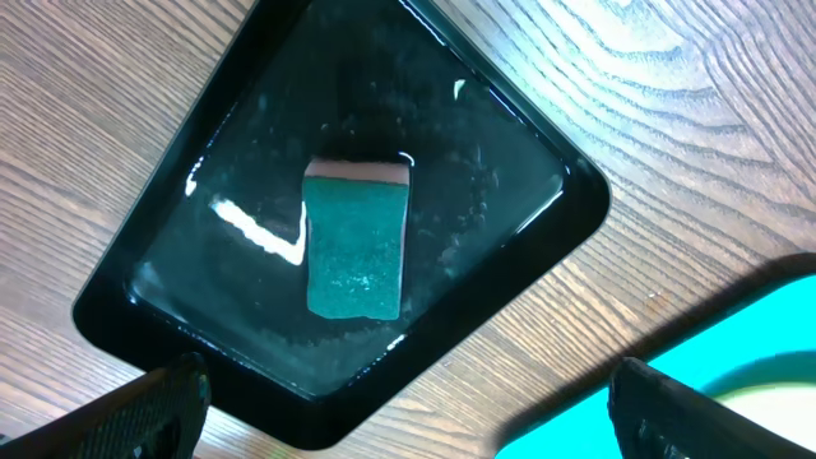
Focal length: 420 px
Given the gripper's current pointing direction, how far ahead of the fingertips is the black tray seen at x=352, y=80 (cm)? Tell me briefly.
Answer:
15.5 cm or so.
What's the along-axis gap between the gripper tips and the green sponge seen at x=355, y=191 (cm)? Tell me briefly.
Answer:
Still 12.8 cm.
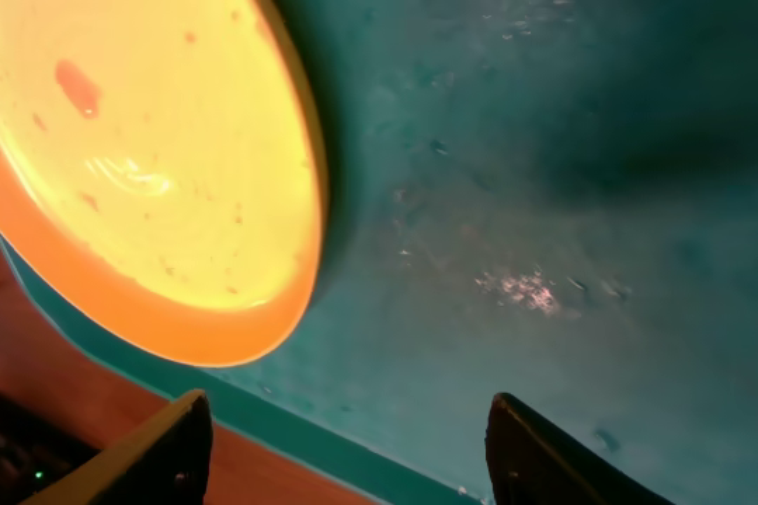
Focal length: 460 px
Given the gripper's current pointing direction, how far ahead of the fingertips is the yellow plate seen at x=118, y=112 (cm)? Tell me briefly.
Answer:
10.0 cm or so.
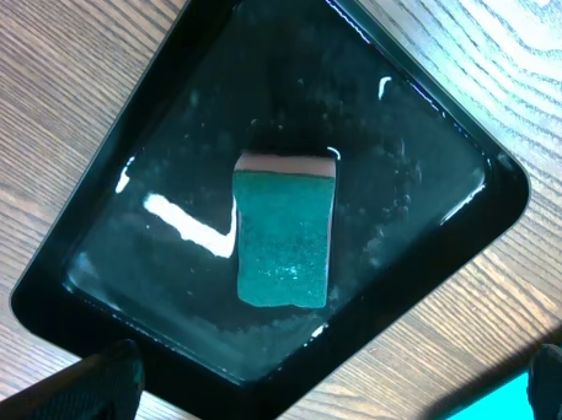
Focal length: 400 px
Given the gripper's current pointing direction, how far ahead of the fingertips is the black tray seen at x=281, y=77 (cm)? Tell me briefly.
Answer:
15.5 cm or so.
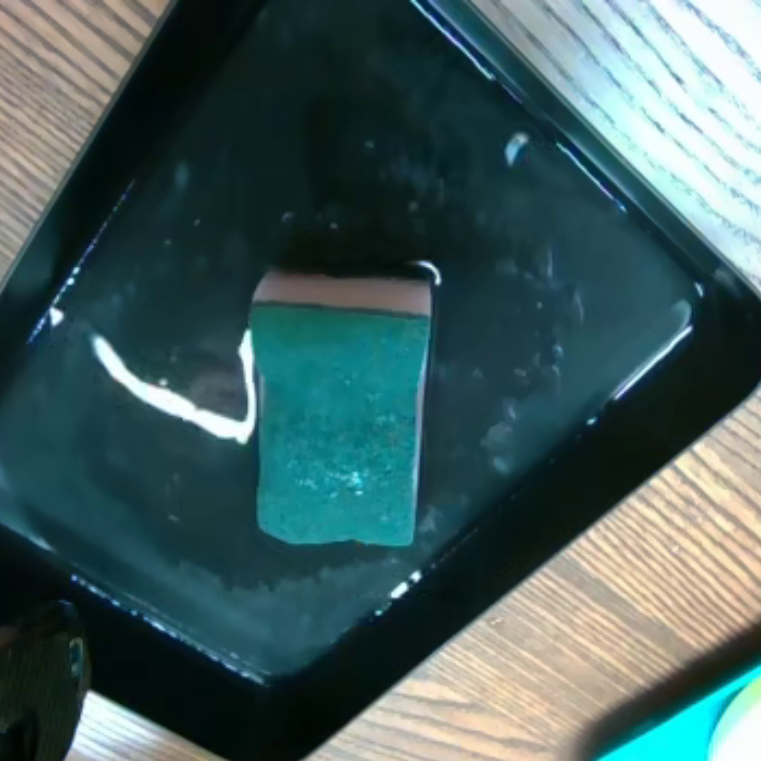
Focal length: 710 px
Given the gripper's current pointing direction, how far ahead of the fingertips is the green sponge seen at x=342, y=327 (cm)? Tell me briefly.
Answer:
12.8 cm or so.
